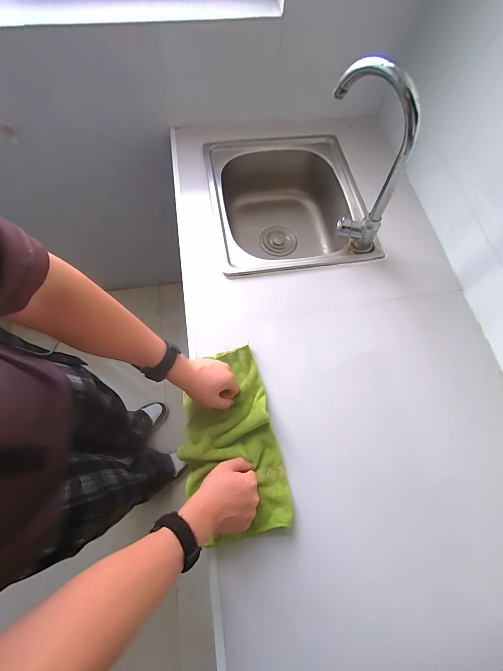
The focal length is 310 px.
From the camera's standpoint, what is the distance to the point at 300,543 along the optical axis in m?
0.678

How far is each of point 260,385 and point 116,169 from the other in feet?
2.557

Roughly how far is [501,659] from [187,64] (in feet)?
4.254

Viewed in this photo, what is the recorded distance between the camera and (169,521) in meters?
0.383

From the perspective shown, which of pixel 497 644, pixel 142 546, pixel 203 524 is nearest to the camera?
pixel 142 546

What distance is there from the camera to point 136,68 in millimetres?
716

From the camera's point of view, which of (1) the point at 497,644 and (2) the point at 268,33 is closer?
(1) the point at 497,644

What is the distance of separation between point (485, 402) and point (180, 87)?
0.995m

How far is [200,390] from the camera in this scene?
494 mm

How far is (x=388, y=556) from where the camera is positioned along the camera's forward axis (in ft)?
2.031

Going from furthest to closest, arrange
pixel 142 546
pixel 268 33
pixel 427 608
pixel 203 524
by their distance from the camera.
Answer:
pixel 268 33
pixel 427 608
pixel 203 524
pixel 142 546

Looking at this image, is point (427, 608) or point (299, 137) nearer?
point (427, 608)

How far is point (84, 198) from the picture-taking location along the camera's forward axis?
942 millimetres

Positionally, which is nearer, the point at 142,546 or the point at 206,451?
the point at 142,546

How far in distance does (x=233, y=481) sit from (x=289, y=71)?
0.897m

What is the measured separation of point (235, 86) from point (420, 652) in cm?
125.0

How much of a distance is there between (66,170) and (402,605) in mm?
1290

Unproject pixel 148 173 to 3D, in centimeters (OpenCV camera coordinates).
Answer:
(-30.3, -47.5, 90.4)

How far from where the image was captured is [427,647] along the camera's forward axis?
0.508 metres

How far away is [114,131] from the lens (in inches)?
32.13

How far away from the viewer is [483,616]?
0.514 m

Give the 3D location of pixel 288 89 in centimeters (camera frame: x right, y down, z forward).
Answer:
(9.5, -62.8, 78.6)

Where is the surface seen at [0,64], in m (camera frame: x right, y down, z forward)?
(-0.574, -0.618, 0.703)
